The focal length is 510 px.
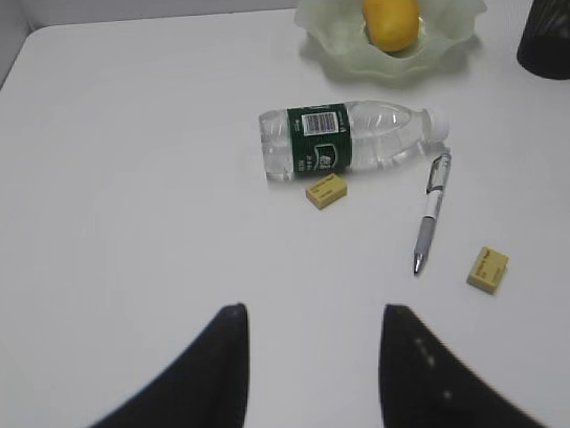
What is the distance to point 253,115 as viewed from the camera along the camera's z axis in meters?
0.549

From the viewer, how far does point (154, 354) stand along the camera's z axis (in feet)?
1.251

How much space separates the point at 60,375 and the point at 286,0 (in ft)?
1.728

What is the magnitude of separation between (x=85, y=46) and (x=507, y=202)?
0.533m

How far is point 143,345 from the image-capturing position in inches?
15.21

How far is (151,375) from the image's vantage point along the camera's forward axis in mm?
372

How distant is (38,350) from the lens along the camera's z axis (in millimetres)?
390

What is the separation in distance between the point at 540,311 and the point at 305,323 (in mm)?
174

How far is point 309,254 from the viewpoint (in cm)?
42.7

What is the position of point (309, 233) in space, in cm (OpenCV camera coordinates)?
(2.1, 1.7, 44.2)

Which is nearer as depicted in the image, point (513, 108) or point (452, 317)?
point (452, 317)

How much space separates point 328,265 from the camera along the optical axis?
41.9 cm

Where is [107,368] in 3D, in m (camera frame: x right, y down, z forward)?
(-0.126, 0.110, 0.377)

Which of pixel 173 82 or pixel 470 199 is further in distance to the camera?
pixel 173 82

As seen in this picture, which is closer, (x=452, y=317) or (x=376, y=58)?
(x=452, y=317)

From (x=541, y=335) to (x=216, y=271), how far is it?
249mm

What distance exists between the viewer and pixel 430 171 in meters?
0.473

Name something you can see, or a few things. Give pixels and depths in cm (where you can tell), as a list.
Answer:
- water bottle (350, 138)
- plate (328, 44): 57.3 cm
